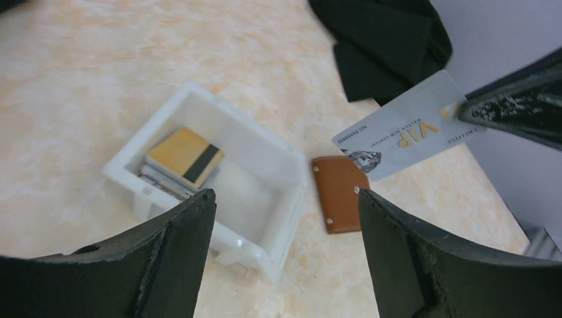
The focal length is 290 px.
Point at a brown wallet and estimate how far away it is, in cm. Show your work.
Position in the image: (340, 178)
Edges: (336, 156), (353, 230)
Size in pixels = sqrt((353 - 336)^2 + (230 - 156)^2) = 76 px
True size: about 10.4 cm
Distance from the camera = focal length * true size / size in pixels = 290 * 10.4 / 76 = 39.7 cm
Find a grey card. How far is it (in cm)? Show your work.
Position in the image: (414, 128)
Edges: (357, 166), (465, 98)
Size in pixels = sqrt((465 - 357)^2 + (166 - 98)^2) = 128 px
True size: about 8.3 cm
Distance from the camera = focal length * true size / size in pixels = 290 * 8.3 / 128 = 18.8 cm
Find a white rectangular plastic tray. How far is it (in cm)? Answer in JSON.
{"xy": [258, 183], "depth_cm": 35.5}
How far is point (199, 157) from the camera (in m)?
0.294
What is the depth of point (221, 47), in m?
0.423
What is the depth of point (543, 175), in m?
0.612
